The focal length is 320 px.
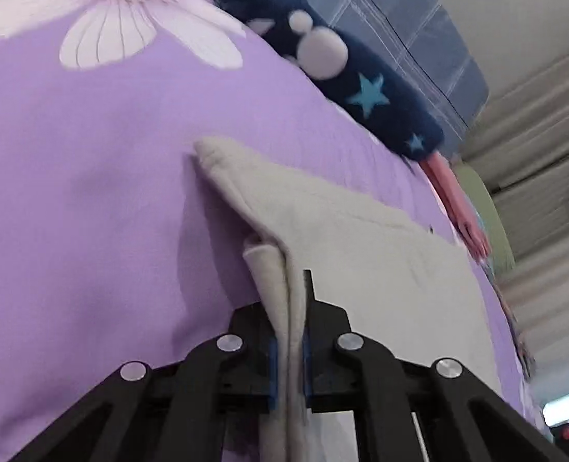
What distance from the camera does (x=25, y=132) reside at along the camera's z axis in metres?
0.087

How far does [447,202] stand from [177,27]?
0.495 m

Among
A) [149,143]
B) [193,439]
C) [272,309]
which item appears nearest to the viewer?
[193,439]

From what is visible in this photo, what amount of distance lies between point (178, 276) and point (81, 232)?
3.7 centimetres

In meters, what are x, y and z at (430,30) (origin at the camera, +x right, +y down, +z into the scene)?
(0.532, -0.719, 0.899)

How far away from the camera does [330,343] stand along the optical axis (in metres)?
0.085

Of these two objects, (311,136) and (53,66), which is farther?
(311,136)

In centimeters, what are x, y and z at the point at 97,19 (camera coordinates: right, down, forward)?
(-11.3, -12.2, 13.3)

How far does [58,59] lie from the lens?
0.107m

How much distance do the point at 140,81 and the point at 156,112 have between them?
2.2cm

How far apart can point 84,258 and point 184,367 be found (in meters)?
0.049

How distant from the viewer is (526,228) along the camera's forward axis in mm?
1168

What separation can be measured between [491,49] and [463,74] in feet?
1.211

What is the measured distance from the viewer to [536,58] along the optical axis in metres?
1.163

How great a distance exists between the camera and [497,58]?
118.6 centimetres

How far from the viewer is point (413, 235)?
10.93 inches

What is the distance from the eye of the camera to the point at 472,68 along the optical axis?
107.7 centimetres

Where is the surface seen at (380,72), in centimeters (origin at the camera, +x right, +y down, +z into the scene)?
(12.1, -19.7, 35.1)

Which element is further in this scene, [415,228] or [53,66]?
[415,228]

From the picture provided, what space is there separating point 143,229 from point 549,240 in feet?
5.207

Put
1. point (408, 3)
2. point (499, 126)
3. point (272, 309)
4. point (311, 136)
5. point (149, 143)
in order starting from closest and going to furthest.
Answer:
point (272, 309) → point (149, 143) → point (311, 136) → point (408, 3) → point (499, 126)

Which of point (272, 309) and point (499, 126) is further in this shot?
point (499, 126)

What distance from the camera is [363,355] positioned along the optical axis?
75 millimetres
